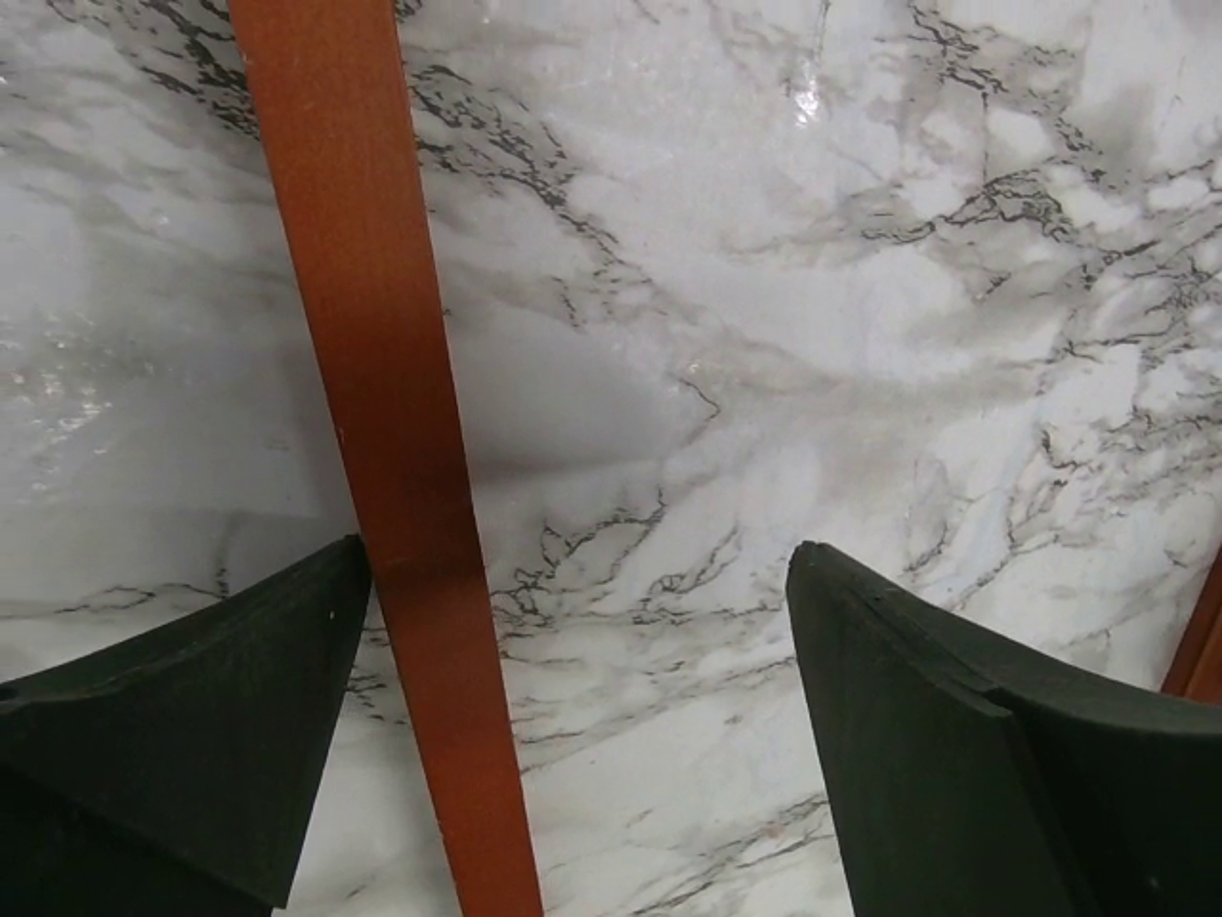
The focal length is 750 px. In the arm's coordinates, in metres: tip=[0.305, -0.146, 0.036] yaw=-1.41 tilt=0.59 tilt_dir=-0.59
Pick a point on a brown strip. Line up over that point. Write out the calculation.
Brown strip: at (325, 67)
Where the gripper would land: (546, 512)
Error right in the image ≈ -0.033 m
Error up in the image ≈ 0.087 m
Image right, in the arm's axes = (cos(yaw), sin(yaw)) = (cos(-1.41), sin(-1.41)) = (0.160, -0.987)
Image up, in the arm's axes = (-sin(yaw), cos(yaw)) = (0.987, 0.160)
Move = error right × image right + error up × image up = -0.033 × (0.160, -0.987) + 0.087 × (0.987, 0.160) = (0.081, 0.046) m
New position = tip + move = (0.305, -0.146) + (0.081, 0.046) = (0.386, -0.100) m
Length of the move = √(0.081² + 0.046²) = 0.093 m
Lined up already (within 0.02 m)? 0.093 ≥ 0.02, so no
